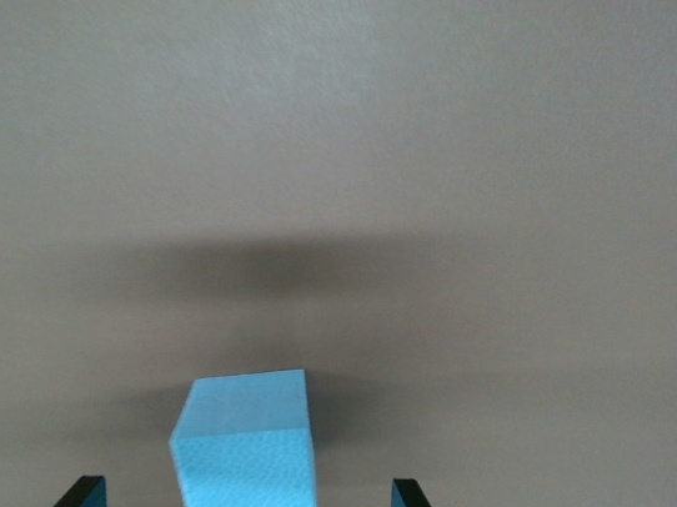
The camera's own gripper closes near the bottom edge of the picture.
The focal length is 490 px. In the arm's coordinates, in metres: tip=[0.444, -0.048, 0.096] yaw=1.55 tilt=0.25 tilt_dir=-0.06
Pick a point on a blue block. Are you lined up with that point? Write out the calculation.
Blue block: at (247, 475)
Going straight down, the gripper lands at: (256, 428)
Gap right in the image ≈ -0.005 m
Gap up in the image ≈ -0.019 m
Image right, in the arm's axes = (cos(yaw), sin(yaw)) = (cos(1.55), sin(1.55)) = (0.021, 1.000)
Image up, in the arm's axes = (-sin(yaw), cos(yaw)) = (-1.000, 0.021)
Move = gap right · image right + gap up · image up = -0.005 · (0.021, 1.000) + (-0.019) · (-1.000, 0.021) = (0.019, -0.005) m
Goal = tip + move = (0.444, -0.048) + (0.019, -0.005) = (0.463, -0.053) m
Length of the move = √(0.019² + (-0.005)²) = 0.01965 m
Lined up (within 0.02 m)? 0.01965 < 0.02, so yes
